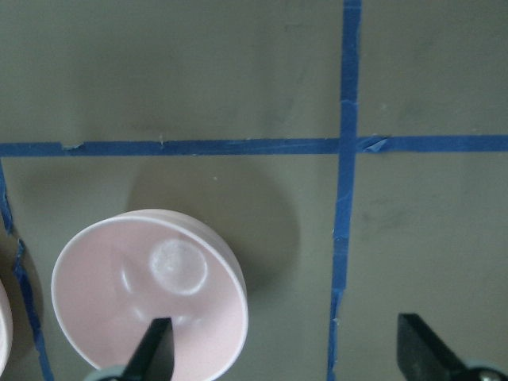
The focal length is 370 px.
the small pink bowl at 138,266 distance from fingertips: 14.2 cm
